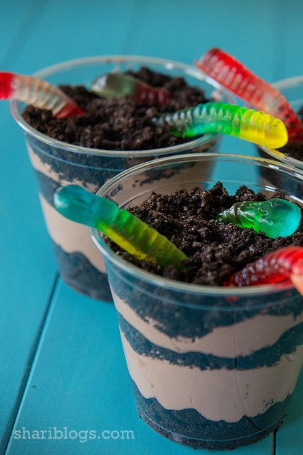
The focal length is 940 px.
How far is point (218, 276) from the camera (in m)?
0.312
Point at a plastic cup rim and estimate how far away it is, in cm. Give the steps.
Pixel: (120, 152)
Opposite edges: (12, 110), (235, 101)
Size in pixels = √((235 - 12)² + (110 - 101)²) = 223 px
Actual size ≈ 9.4 cm
Depth = focal length × actual size / size in pixels = 940 × 9.4 / 223 = 39.6 cm
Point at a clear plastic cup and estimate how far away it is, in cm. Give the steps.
Pixel: (94, 163)
Opposite edges: (60, 272), (135, 57)
Size in pixels = √((135 - 60)² + (272 - 57)²) = 228 px
Actual size ≈ 9.7 cm
Depth = focal length × actual size / size in pixels = 940 × 9.7 / 228 = 40.0 cm
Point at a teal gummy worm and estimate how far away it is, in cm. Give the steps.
Pixel: (116, 225)
Opposite edges: (55, 191), (180, 261)
Size in pixels = √((180 - 55)² + (261 - 191)²) = 143 px
Actual size ≈ 4.8 cm
Depth = focal length × actual size / size in pixels = 940 × 4.8 / 143 = 31.6 cm
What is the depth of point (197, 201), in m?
0.355
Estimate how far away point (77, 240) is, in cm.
39.8
